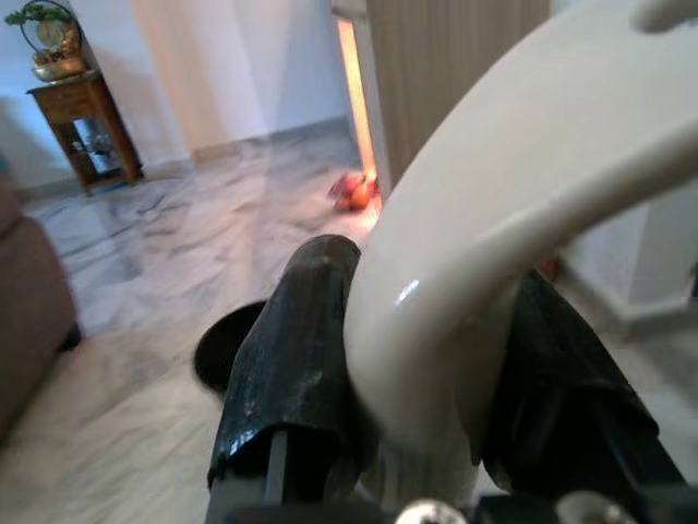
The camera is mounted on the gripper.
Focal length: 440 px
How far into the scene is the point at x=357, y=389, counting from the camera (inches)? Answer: 2.4 in
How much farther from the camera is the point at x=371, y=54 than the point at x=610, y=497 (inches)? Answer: 39.9 in
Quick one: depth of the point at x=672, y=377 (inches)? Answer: 36.7 in
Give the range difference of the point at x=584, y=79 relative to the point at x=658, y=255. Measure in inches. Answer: -33.9 in
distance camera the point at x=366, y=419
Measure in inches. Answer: 2.4 in
